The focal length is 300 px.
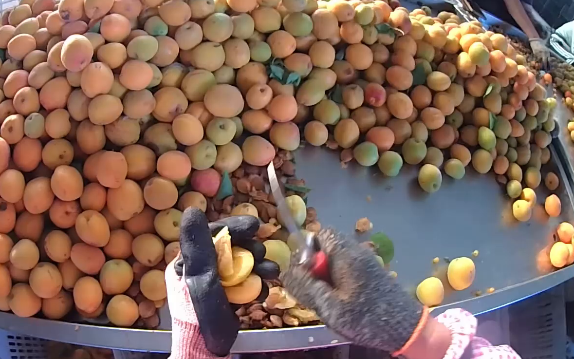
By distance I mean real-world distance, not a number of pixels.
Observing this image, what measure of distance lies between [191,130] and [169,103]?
54 mm

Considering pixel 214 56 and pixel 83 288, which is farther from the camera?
pixel 214 56

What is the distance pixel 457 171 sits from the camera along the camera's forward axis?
50.9cm

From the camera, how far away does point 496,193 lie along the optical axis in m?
0.54

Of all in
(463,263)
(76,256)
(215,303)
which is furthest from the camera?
(463,263)

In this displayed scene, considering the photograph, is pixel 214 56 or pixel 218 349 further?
pixel 214 56

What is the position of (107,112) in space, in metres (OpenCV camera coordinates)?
(-0.225, -0.092, 0.326)

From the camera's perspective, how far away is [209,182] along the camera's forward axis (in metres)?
0.42

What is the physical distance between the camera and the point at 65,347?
0.51 metres

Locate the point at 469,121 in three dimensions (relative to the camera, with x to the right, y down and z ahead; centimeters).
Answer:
(40.1, -13.8, 56.2)

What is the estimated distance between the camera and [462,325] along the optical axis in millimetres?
203

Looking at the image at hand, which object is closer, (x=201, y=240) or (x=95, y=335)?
(x=201, y=240)

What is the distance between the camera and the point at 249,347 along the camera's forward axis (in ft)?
0.97

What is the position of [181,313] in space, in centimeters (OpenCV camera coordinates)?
(-8.3, 10.5, 20.9)

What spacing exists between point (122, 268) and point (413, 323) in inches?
13.36

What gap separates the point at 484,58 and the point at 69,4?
2.437 ft

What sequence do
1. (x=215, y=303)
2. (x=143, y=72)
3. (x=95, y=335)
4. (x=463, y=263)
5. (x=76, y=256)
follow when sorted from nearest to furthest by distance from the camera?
(x=215, y=303) → (x=95, y=335) → (x=76, y=256) → (x=143, y=72) → (x=463, y=263)

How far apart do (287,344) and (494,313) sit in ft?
1.04

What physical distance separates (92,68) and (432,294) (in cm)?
54.7

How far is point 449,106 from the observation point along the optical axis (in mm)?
519

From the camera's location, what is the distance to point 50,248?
0.28m

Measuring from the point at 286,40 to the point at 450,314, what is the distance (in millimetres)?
452

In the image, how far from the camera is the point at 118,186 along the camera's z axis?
334 millimetres
